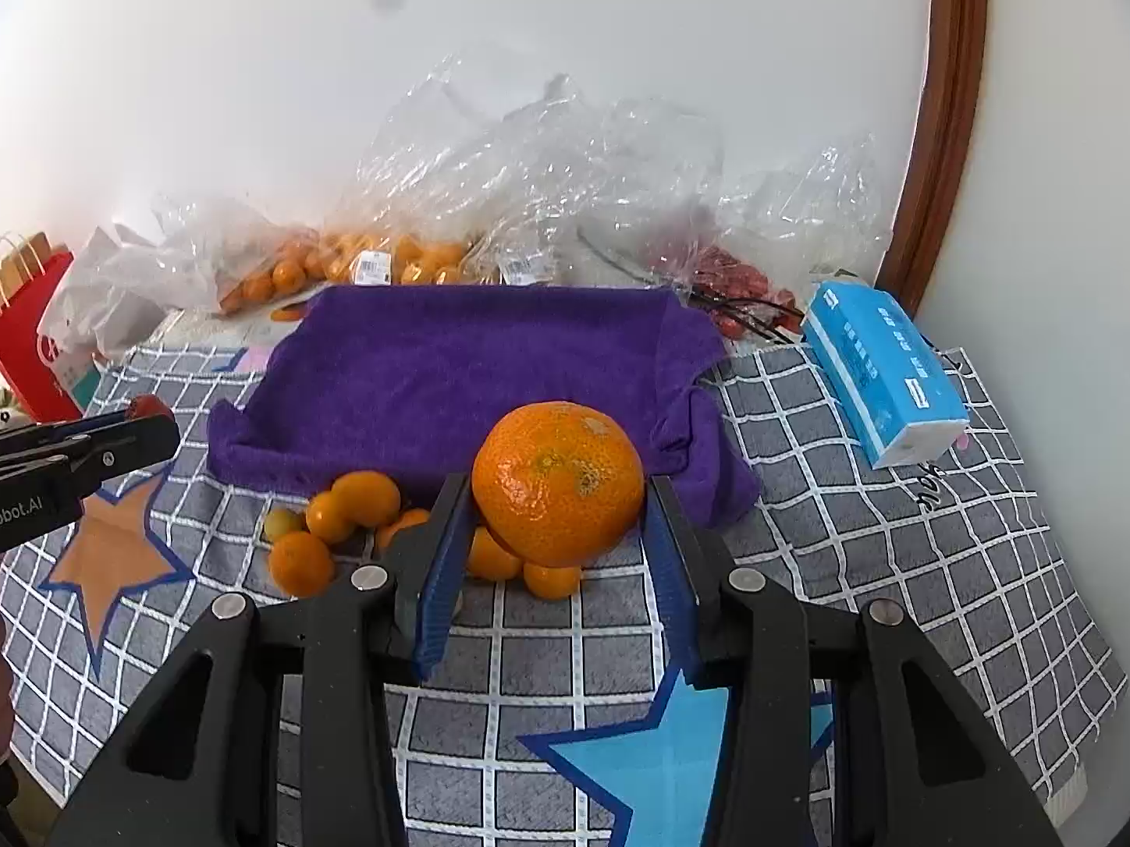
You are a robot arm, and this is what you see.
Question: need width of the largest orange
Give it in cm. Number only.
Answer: 3.9

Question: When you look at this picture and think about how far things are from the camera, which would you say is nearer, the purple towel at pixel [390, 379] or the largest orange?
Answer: largest orange

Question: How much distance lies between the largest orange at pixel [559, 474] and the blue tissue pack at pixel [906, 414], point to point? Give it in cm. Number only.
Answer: 28.5

